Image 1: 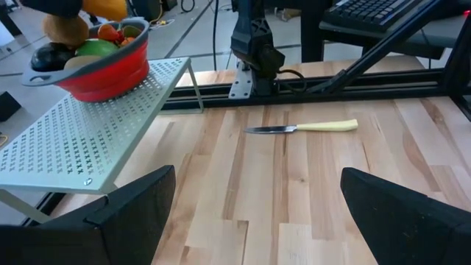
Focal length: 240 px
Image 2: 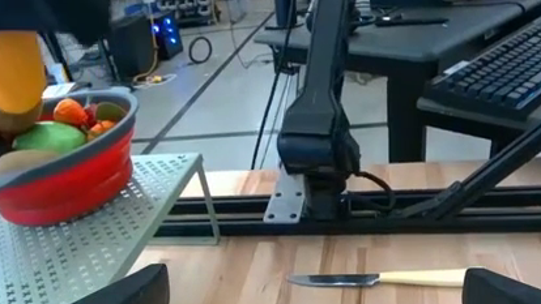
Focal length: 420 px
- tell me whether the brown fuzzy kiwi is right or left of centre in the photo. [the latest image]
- Left.
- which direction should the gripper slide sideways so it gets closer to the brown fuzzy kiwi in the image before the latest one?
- Left.
